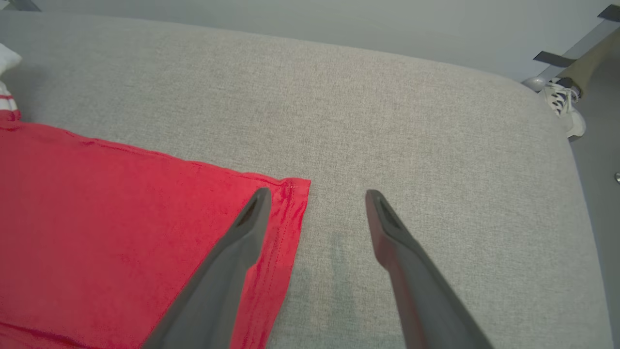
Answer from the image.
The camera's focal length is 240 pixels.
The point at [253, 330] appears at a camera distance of 6.4 inches.
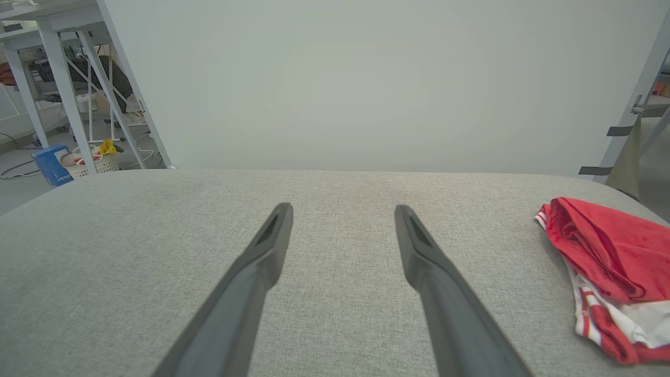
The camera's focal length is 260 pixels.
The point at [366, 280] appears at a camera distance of 9.6 inches.
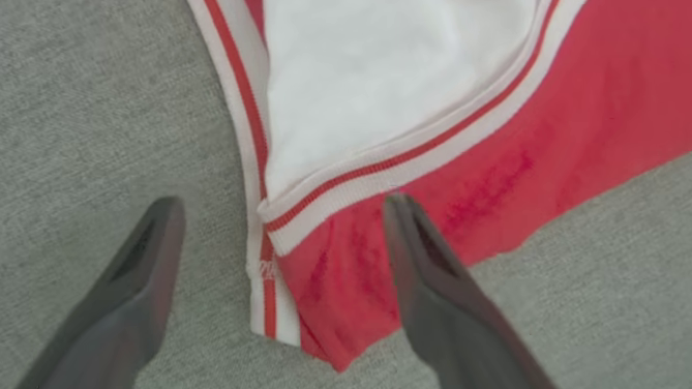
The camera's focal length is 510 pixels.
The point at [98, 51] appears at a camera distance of 5.3 inches.
